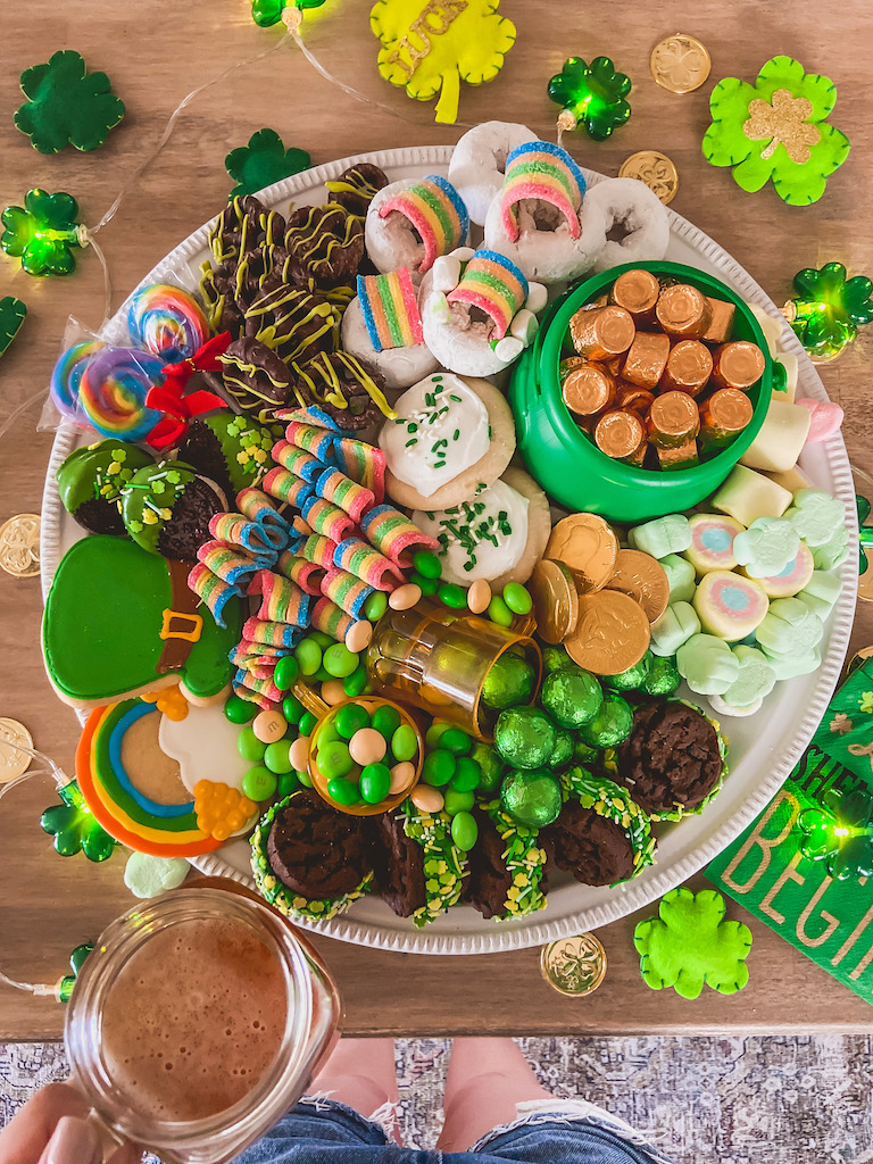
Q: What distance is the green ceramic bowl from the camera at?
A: 48.3cm
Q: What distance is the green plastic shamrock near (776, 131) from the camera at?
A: 59.5cm
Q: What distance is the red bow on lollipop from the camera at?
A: 52.7cm
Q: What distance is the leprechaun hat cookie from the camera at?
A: 51.6cm
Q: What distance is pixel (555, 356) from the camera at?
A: 48.6cm
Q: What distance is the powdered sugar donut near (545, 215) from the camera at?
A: 51.5cm
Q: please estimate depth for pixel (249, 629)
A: 51.3cm
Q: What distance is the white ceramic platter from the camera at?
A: 54.2cm
